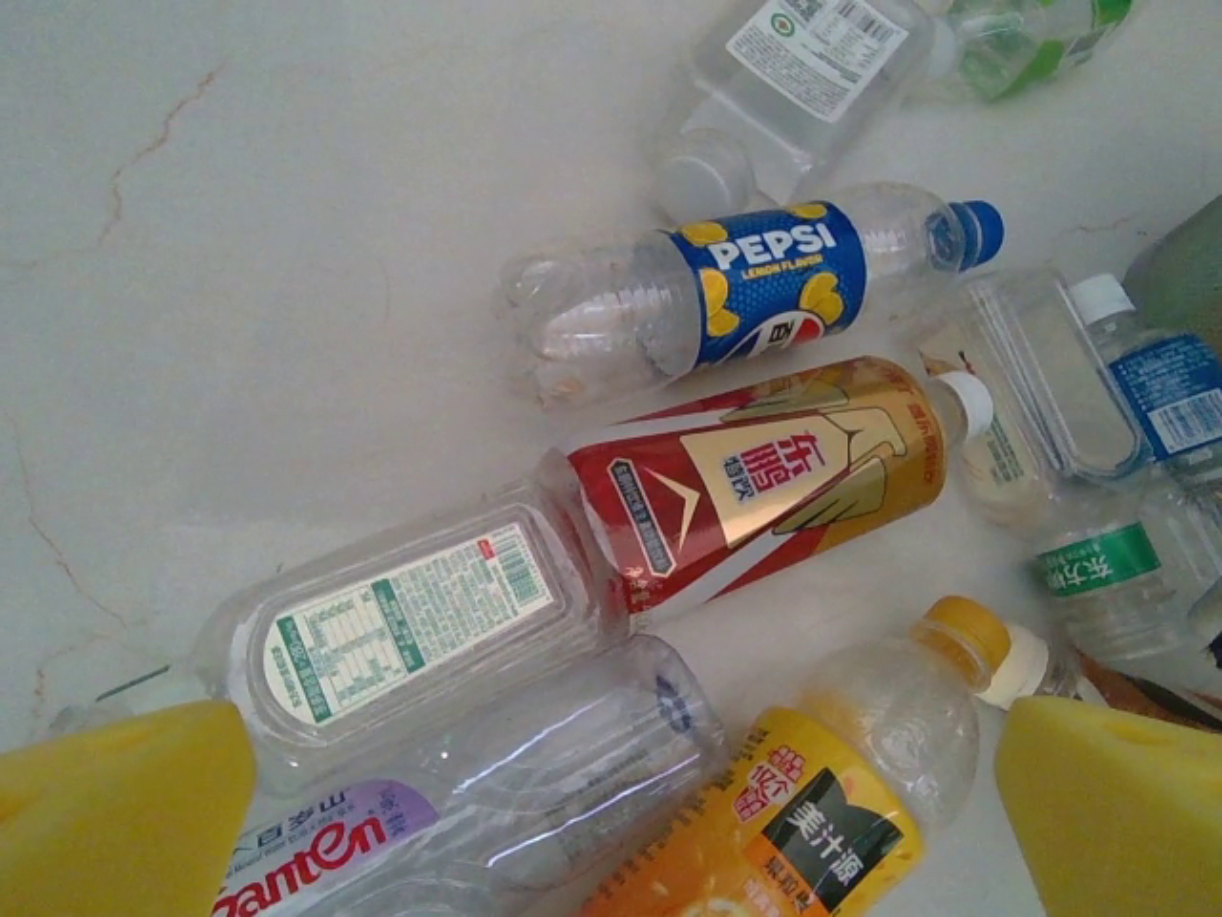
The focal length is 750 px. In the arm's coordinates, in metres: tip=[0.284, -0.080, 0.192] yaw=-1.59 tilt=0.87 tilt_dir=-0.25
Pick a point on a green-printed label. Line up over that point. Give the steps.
Green-printed label: pixel (1121, 554)
Where the gripper would land: (500, 755)
Offset right in the picture ≈ 0.237 m
Offset up in the picture ≈ 0.071 m
Picture right, in the arm's axes = (cos(yaw), sin(yaw)) = (cos(-1.59), sin(-1.59)) = (-0.019, -1.000)
Picture up, in the arm's axes = (-sin(yaw), cos(yaw)) = (1.000, -0.019)
Move = offset right · picture right + offset up · picture up = 0.237 · (-0.019, -1.000) + 0.071 · (1.000, -0.019) = (0.066, -0.238) m
Goal = tip + move = (0.284, -0.080) + (0.066, -0.238) = (0.350, -0.318) m
Length of the move = √(0.066² + (-0.238)²) = 0.247 m
Already lined up (within 0.02 m)? 0.247 ≥ 0.02, so no
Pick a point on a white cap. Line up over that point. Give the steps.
White cap: pixel (1020, 677)
Where the gripper would land: (500, 755)
Offset right in the picture ≈ 0.198 m
Offset up in the picture ≈ 0.027 m
Picture right, in the arm's axes = (cos(yaw), sin(yaw)) = (cos(-1.59), sin(-1.59)) = (-0.019, -1.000)
Picture up, in the arm's axes = (-sin(yaw), cos(yaw)) = (1.000, -0.019)
Move = offset right · picture right + offset up · picture up = 0.198 · (-0.019, -1.000) + 0.027 · (1.000, -0.019) = (0.023, -0.199) m
Goal = tip + move = (0.284, -0.080) + (0.023, -0.199) = (0.307, -0.279) m
Length of the move = √(0.023² + (-0.199)²) = 0.200 m
Already lined up (within 0.02 m)? 0.200 ≥ 0.02, so no
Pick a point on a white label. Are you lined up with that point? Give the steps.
White label: pixel (337, 650)
Where the gripper would land: (500, 755)
Offset right in the picture ≈ -0.047 m
Offset up in the picture ≈ 0.026 m
Picture right, in the arm's axes = (cos(yaw), sin(yaw)) = (cos(-1.59), sin(-1.59)) = (-0.019, -1.000)
Picture up, in the arm's axes = (-sin(yaw), cos(yaw)) = (1.000, -0.019)
Move = offset right · picture right + offset up · picture up = -0.047 · (-0.019, -1.000) + 0.026 · (1.000, -0.019) = (0.027, 0.047) m
Goal = tip + move = (0.284, -0.080) + (0.027, 0.047) = (0.311, -0.033) m
Length of the move = √(0.027² + 0.047²) = 0.054 m
Lined up (within 0.02 m)? 0.054 ≥ 0.02, so no
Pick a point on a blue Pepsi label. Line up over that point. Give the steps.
Blue Pepsi label: pixel (778, 272)
Where the gripper would land: (500, 755)
Offset right in the picture ≈ 0.093 m
Offset up in the picture ≈ 0.167 m
Picture right, in the arm's axes = (cos(yaw), sin(yaw)) = (cos(-1.59), sin(-1.59)) = (-0.019, -1.000)
Picture up, in the arm's axes = (-sin(yaw), cos(yaw)) = (1.000, -0.019)
Move = offset right · picture right + offset up · picture up = 0.093 · (-0.019, -1.000) + 0.167 · (1.000, -0.019) = (0.165, -0.096) m
Goal = tip + move = (0.284, -0.080) + (0.165, -0.096) = (0.449, -0.176) m
Length of the move = √(0.165² + (-0.096)²) = 0.191 m
Already lined up (within 0.02 m)? 0.191 ≥ 0.02, so no
